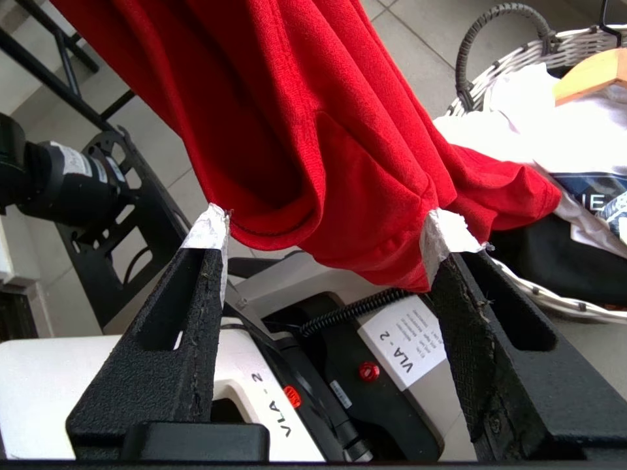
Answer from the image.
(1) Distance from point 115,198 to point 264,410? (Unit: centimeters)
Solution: 30.1 centimeters
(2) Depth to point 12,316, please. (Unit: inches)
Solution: 45.7 inches
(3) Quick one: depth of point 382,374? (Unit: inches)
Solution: 23.0 inches
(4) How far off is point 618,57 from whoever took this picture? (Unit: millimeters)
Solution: 504 millimeters
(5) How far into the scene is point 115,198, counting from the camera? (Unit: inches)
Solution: 19.1 inches
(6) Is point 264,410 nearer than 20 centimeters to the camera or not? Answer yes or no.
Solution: no
